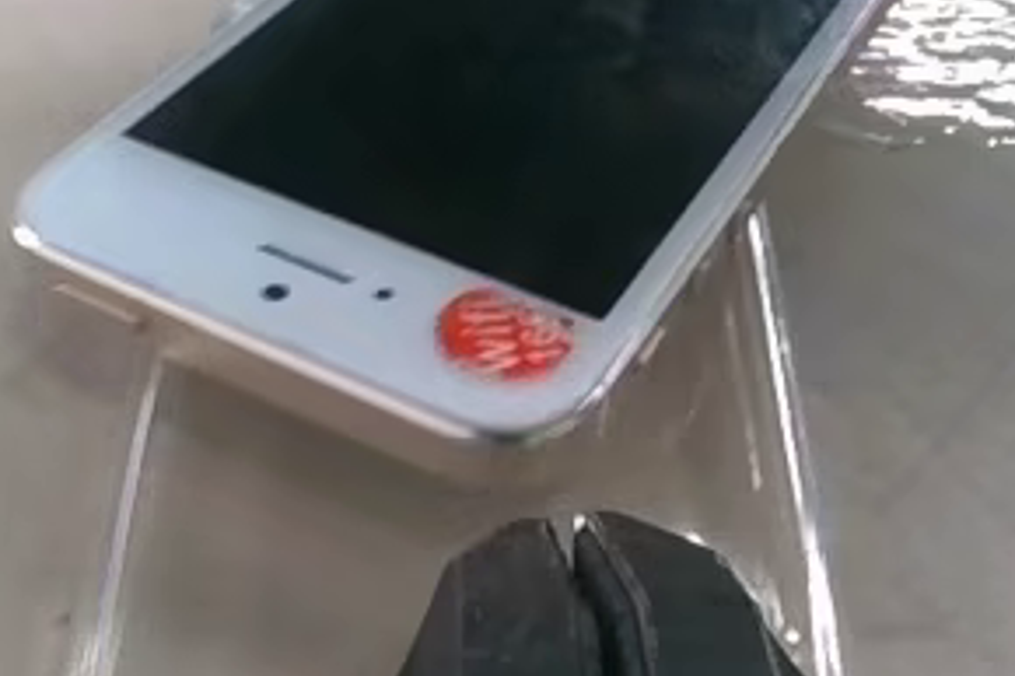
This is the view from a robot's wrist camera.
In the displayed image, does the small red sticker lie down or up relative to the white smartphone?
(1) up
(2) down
2
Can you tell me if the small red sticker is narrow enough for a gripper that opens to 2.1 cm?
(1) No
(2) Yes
2
